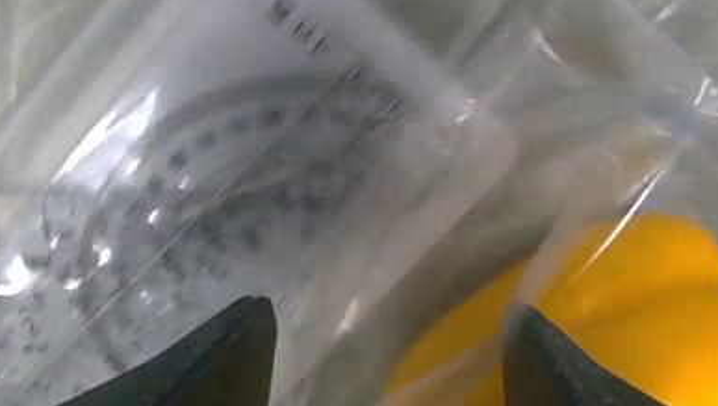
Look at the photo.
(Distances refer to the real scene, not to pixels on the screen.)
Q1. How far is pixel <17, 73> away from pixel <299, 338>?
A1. About 7.9 centimeters

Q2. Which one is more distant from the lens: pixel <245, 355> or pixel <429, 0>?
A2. Pixel <429, 0>

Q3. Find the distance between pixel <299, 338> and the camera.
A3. About 18.0 centimeters

